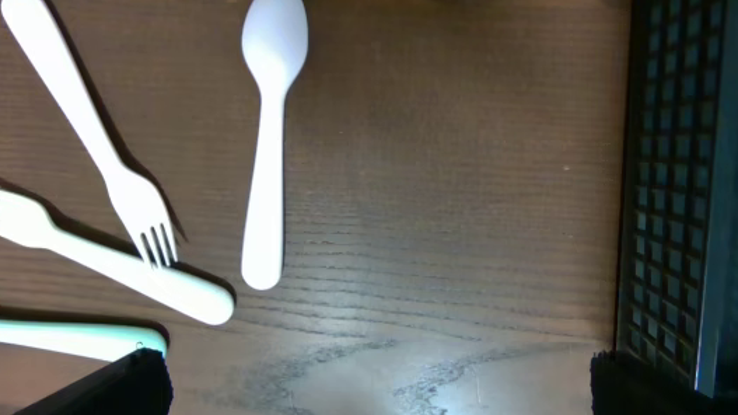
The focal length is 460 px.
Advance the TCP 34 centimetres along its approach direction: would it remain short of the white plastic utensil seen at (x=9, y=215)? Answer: No
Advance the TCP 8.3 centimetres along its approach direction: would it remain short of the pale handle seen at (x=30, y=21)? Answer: Yes
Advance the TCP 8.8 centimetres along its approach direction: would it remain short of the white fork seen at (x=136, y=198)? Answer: Yes
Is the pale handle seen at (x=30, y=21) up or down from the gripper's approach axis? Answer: Up
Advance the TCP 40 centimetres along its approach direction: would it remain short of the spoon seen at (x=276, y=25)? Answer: No
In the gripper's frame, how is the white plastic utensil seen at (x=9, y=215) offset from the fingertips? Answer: Left by 19.8 centimetres, down by 3.6 centimetres, forward by 14.8 centimetres
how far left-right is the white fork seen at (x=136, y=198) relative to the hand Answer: Left by 12.7 centimetres
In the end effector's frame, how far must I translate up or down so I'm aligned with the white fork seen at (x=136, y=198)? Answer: Down by 2.7 centimetres
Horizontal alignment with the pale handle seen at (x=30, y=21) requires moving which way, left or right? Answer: Left
